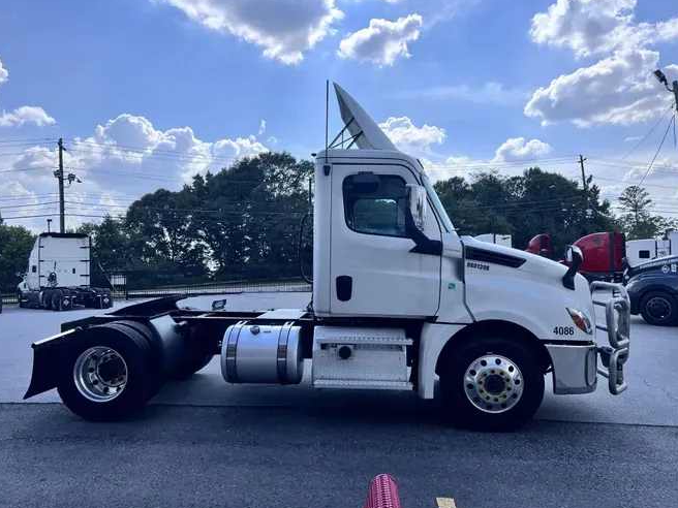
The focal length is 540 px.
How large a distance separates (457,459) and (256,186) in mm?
51877

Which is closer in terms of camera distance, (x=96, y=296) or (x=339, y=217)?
(x=339, y=217)

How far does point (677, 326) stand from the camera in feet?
45.1

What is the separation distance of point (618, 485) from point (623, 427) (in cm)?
163

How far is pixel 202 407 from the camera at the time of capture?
6.32 meters

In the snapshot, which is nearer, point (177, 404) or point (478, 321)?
point (478, 321)

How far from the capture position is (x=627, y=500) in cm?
393

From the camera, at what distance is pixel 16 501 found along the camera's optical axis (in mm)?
3883

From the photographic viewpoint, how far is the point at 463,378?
5298 mm

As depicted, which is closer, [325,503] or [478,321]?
[325,503]

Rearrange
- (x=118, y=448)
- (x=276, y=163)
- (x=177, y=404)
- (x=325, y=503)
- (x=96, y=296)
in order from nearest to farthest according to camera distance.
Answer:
1. (x=325, y=503)
2. (x=118, y=448)
3. (x=177, y=404)
4. (x=96, y=296)
5. (x=276, y=163)

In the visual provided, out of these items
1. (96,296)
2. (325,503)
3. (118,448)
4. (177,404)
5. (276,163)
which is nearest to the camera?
(325,503)

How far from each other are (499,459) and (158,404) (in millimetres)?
3986

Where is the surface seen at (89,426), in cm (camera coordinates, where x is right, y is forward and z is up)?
(-259, 561, -180)

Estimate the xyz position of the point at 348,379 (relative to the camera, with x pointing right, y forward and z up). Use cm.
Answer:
(10, 543, -127)

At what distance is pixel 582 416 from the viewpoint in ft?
19.6

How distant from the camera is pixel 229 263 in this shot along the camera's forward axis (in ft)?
165

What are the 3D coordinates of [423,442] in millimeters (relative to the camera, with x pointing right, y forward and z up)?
(802, 5124, -1796)

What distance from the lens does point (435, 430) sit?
5490 mm

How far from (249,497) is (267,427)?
63.0 inches

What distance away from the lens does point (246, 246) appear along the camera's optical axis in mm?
51031

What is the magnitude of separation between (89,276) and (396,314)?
81.7ft

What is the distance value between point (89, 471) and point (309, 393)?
3040mm
